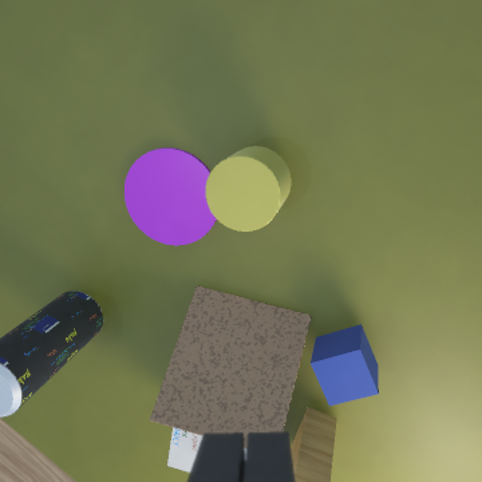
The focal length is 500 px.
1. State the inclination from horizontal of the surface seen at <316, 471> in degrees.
approximately 90 deg
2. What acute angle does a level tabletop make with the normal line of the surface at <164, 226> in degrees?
approximately 90 deg
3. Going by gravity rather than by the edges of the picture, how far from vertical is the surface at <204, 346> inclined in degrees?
approximately 46 deg
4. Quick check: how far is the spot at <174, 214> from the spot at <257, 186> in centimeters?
approximately 11 cm
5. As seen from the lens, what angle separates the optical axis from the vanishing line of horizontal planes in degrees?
approximately 67 deg
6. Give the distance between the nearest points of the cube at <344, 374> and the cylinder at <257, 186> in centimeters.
approximately 13 cm
